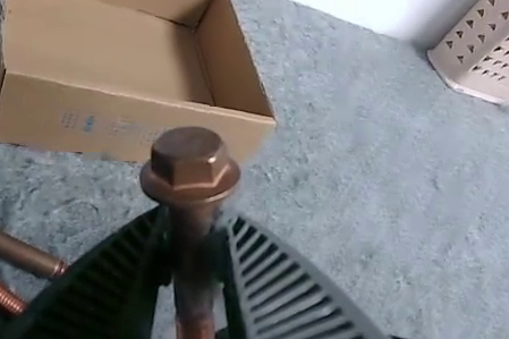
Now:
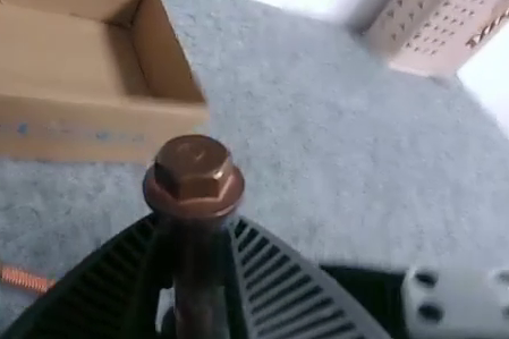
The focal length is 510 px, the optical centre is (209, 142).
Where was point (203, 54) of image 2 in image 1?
[266, 61]
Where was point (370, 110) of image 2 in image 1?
[432, 133]
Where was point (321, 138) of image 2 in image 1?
[381, 159]
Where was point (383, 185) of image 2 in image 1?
[443, 214]
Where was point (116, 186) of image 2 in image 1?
hidden
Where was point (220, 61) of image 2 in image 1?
[283, 70]
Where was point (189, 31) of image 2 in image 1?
[254, 36]
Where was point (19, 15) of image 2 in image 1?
[91, 8]
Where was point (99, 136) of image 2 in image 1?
hidden
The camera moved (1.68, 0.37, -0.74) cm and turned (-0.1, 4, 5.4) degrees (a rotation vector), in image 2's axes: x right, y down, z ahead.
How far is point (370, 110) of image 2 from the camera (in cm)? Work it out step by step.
In image 1: (432, 133)
Lens distortion: small
Corrected for the turn = (432, 133) rotated by (0.1, -4, -5.4) degrees = (389, 114)
Disparity in x = 389 − 370 = 19 px
Pixels from centre = 389 − 209 = 180 px
Depth = (focal length × move right − pixels from centre × move ahead) ÷ disparity = (510 × 1.68 − 180 × (-0.74)) ÷ 19 = (856.8 − (-133.2)) ÷ 19 = 990 ÷ 19 = 52.1 cm
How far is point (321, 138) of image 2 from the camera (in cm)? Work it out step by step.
In image 1: (381, 159)
Lens distortion: small
Corrected for the turn = (381, 159) rotated by (0.1, -4, -5.4) degrees = (343, 143)
Disparity in x = 343 − 321 = 22 px
Pixels from centre = 343 − 209 = 134 px
Depth = (focal length × move right − pixels from centre × move ahead) ÷ disparity = (510 × 1.68 − 134 × (-0.74)) ÷ 22 = (856.8 − (-99.16)) ÷ 22 = 955.96 ÷ 22 = 43.5 cm
